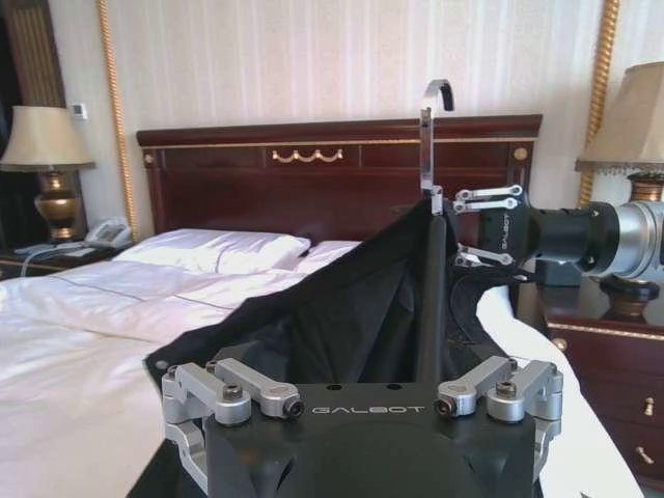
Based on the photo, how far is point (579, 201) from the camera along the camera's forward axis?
1.61 m

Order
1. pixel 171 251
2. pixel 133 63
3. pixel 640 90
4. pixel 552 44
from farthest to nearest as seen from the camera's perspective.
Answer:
pixel 133 63, pixel 171 251, pixel 552 44, pixel 640 90

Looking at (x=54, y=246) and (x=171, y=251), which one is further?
(x=54, y=246)

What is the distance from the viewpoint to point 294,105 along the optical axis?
1919mm

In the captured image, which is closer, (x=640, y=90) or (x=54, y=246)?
(x=640, y=90)

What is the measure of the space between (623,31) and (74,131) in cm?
255.8

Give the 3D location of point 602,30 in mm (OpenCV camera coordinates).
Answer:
(964, -807, 1461)

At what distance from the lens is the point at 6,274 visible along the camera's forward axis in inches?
81.33

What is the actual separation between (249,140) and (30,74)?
1.55 meters

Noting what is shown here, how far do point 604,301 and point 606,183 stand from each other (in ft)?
1.66

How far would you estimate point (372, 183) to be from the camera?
1.84 metres

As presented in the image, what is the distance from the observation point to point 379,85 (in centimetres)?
177.0

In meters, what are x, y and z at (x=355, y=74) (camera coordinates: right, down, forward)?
(0.092, -0.794, 1.792)

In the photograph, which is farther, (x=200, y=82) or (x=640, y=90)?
(x=200, y=82)

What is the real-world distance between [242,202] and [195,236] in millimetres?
288

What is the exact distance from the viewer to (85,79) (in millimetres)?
2295

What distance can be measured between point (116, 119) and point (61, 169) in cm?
39.9

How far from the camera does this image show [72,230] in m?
2.34

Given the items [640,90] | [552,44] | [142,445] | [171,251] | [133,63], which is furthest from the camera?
[133,63]

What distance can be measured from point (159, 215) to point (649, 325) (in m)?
2.22

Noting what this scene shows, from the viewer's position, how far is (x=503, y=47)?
1.58 m

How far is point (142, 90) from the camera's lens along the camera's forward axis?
2184 millimetres

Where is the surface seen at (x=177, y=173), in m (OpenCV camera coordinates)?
(-0.838, -0.432, 2.179)
